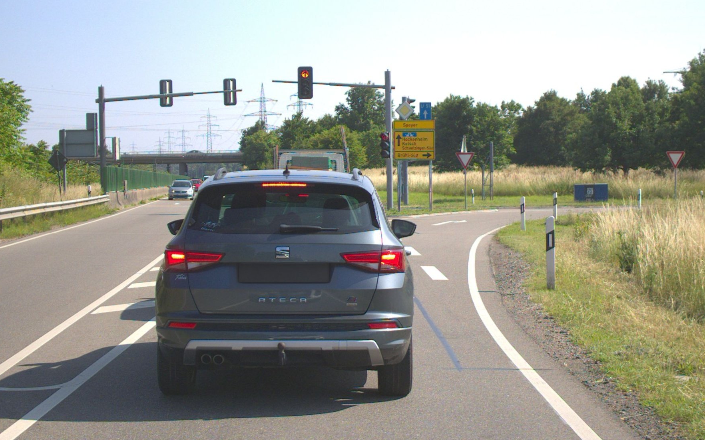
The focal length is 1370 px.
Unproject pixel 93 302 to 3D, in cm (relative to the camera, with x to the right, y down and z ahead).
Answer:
(-322, 102, 1706)

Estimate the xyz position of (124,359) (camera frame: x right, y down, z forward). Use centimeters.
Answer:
(-195, 119, 1176)

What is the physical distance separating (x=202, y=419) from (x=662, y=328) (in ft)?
23.8

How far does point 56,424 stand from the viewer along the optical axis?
8.65 m

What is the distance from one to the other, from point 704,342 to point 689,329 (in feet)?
5.59

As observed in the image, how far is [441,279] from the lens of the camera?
70.7 feet

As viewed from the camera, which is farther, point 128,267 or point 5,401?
point 128,267

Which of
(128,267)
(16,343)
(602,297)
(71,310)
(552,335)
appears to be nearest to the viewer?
(16,343)

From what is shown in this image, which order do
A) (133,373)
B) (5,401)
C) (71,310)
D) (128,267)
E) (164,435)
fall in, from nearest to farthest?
(164,435)
(5,401)
(133,373)
(71,310)
(128,267)

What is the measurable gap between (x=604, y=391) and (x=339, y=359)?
245cm

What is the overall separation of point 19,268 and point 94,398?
13883 mm

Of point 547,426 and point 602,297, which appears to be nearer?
point 547,426

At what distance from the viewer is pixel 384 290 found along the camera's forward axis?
8967 mm

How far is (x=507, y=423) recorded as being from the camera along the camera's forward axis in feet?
29.0

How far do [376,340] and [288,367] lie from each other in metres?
0.60

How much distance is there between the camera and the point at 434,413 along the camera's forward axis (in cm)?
915

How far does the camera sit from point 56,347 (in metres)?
12.5

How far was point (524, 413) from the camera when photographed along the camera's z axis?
29.9 ft

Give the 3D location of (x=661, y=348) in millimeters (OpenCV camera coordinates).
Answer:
(2870, 1188, 12726)

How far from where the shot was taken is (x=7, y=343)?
12728 millimetres

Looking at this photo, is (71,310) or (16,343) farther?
(71,310)

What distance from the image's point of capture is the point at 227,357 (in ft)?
30.4

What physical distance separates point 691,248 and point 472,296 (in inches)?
118
